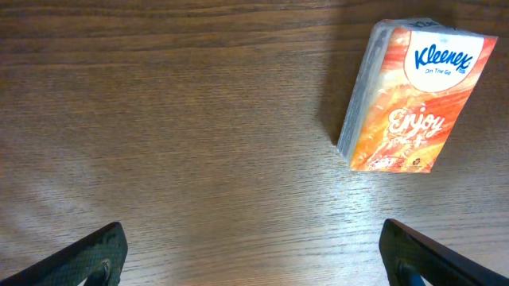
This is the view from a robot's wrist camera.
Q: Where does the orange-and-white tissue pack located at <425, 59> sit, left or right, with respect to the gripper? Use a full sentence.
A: The lateral correction needed for the orange-and-white tissue pack located at <425, 59> is to the right.
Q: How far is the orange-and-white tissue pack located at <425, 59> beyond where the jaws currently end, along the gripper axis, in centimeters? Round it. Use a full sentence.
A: For the fingertips to be even with the orange-and-white tissue pack located at <425, 59>, the arm must advance 5 cm.
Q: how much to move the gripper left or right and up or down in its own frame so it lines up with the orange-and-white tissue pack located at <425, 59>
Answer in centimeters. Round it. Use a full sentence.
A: To center the orange-and-white tissue pack located at <425, 59> on the tool axis, the gripper moves 8 cm right and 6 cm up.
